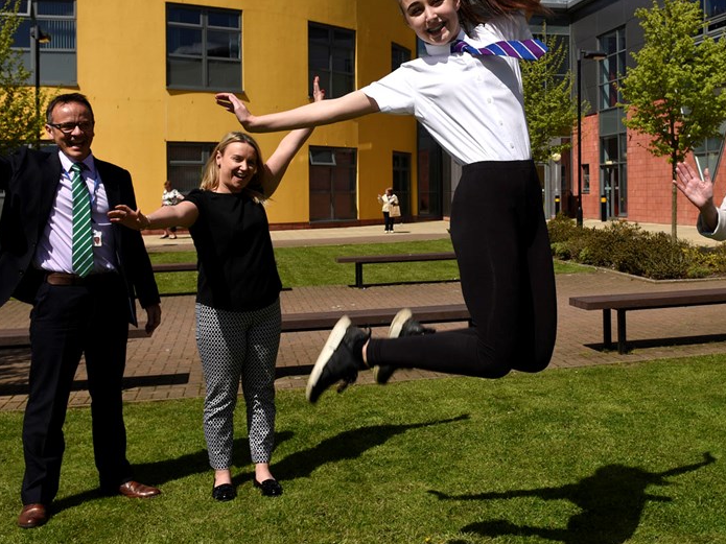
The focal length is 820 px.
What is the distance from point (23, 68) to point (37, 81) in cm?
681

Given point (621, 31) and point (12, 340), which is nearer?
point (12, 340)

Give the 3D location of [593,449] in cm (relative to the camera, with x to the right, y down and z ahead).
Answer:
(142, 109, 502)

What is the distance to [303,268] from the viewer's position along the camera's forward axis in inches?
723

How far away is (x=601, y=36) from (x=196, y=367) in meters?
38.1

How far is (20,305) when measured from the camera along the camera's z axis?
13928mm

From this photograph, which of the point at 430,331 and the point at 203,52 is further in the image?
the point at 203,52

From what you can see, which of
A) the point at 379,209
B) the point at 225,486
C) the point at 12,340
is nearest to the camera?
the point at 225,486

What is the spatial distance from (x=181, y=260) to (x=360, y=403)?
14.6m

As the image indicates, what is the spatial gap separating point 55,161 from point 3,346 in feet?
10.9

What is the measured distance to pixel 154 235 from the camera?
31.9m

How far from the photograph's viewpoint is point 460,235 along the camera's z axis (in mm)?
3049

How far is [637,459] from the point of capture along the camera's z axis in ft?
15.6

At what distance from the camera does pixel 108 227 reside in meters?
4.46

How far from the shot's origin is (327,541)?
385 cm

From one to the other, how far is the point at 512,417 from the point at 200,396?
270 cm

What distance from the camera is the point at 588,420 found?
570cm

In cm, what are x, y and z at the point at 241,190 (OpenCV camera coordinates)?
(-64, -44, 448)

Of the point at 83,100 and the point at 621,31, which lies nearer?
the point at 83,100

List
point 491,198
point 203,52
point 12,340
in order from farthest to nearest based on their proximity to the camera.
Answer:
point 203,52 → point 12,340 → point 491,198

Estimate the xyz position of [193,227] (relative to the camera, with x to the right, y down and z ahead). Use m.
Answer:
(-0.86, -0.24, 4.35)

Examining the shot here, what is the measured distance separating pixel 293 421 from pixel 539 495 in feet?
7.72

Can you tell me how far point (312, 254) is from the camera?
2170 cm
